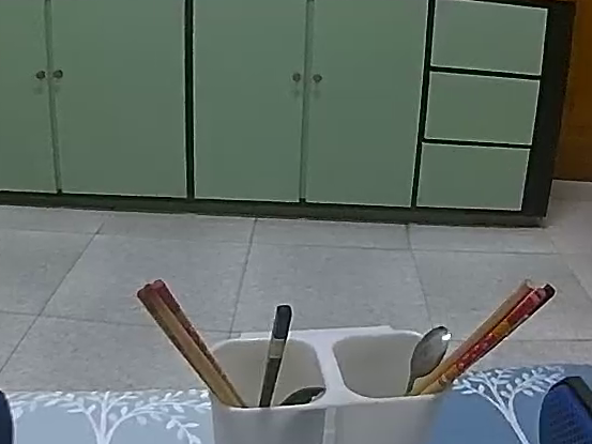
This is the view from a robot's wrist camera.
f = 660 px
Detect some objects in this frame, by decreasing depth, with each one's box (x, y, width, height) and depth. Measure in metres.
1. metal spoon: [403, 325, 49, 70], 0.421 m
2. wooden chopsticks: [412, 281, 144, 114], 0.330 m
3. wooden chopsticks: [137, 280, 109, 128], 0.315 m

